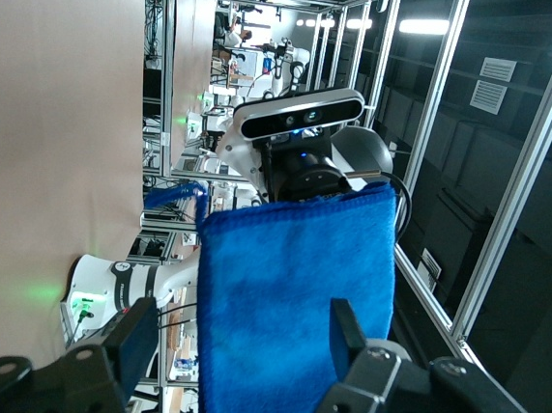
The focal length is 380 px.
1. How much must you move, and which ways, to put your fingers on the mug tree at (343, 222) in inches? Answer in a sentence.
I'd need a view that shows the mug tree, and this one doesn't.
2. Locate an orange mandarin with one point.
The camera can't see the orange mandarin from here.
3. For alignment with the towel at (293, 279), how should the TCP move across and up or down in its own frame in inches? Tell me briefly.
1.0 in right and 0.2 in up in the gripper frame.
